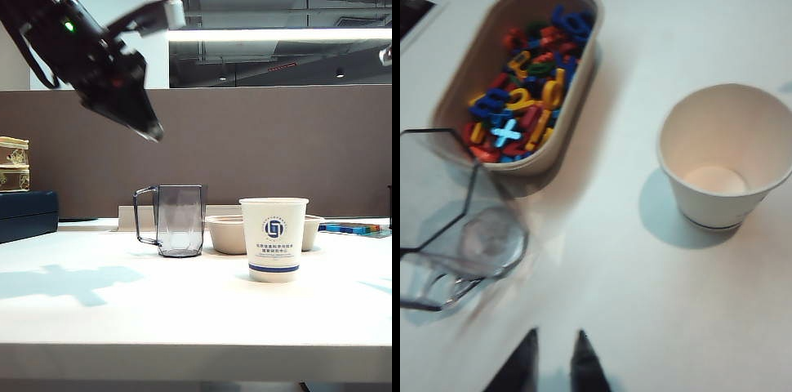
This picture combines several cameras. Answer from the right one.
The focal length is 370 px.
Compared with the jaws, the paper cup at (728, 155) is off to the right.
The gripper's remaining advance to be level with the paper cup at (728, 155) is 18.3 centimetres.
